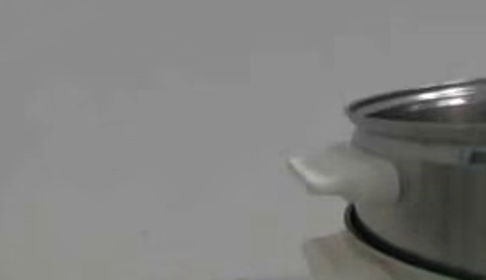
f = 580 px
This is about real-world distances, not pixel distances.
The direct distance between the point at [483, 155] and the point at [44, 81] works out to 48 cm.
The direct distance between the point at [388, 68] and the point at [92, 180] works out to 34 cm.
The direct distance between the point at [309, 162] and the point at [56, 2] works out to 38 cm.
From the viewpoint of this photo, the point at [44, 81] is 62 cm away.
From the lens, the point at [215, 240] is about 66 cm away.
